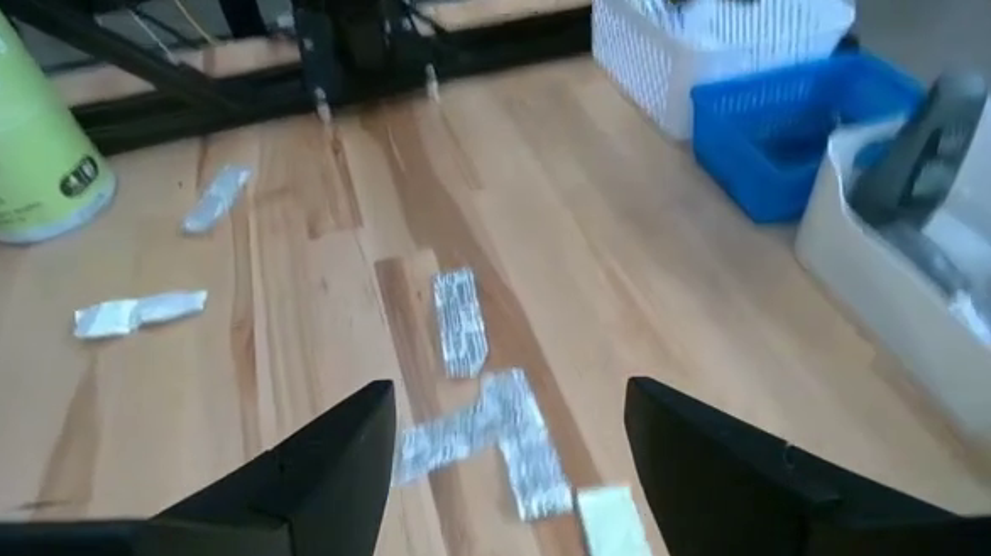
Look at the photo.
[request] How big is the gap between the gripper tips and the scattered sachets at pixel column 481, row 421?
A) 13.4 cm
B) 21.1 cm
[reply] B
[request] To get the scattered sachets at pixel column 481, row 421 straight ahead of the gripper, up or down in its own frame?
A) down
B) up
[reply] A
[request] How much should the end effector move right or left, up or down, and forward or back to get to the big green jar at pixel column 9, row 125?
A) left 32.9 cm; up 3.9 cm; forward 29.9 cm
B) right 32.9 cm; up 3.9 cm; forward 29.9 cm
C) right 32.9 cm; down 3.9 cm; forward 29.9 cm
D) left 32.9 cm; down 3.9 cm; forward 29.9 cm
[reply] A
